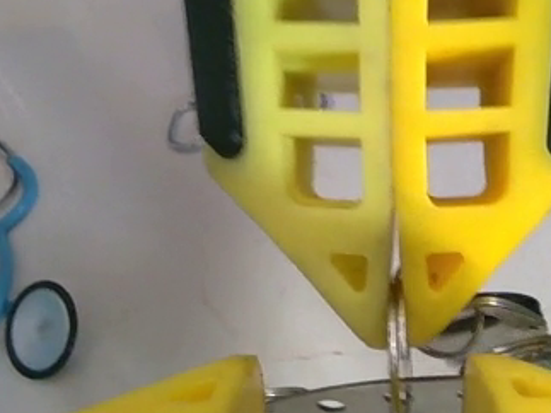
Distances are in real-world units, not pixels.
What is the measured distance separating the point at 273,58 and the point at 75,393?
28.4 centimetres

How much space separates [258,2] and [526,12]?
32 mm

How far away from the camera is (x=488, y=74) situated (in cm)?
8.6

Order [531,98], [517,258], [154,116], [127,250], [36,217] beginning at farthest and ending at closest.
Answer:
[154,116]
[36,217]
[127,250]
[517,258]
[531,98]

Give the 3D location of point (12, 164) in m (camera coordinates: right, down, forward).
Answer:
(-0.167, -0.028, 0.450)

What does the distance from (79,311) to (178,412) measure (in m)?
0.30

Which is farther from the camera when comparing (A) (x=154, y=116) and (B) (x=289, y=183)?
(A) (x=154, y=116)

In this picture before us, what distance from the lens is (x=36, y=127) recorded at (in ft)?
1.59

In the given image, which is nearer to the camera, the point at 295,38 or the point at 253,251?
the point at 295,38

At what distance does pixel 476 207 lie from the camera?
0.09m

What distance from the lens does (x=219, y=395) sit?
8.4 centimetres

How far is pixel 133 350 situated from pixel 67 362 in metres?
0.03

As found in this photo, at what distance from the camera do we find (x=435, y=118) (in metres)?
0.08

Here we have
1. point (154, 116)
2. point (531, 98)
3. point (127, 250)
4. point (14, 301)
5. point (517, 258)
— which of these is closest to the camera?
point (531, 98)

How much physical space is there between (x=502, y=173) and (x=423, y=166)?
0.01m

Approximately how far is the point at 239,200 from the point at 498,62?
3.8 cm

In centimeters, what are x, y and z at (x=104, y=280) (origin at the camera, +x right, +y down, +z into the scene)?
(-8.9, 3.8, 37.2)

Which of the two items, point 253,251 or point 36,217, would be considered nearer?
point 253,251

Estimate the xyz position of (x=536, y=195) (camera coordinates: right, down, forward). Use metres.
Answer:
(0.034, -0.001, 0.084)

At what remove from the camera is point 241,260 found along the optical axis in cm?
35.7

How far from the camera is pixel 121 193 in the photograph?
1.364 feet

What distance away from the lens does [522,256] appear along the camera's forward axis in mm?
310

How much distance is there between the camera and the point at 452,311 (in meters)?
0.09
